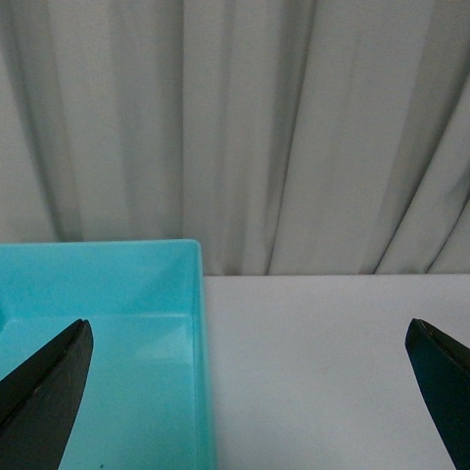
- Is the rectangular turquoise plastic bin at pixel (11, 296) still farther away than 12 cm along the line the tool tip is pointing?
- yep
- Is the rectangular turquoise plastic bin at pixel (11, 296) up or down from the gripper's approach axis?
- down
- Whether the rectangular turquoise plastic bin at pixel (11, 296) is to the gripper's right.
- nope
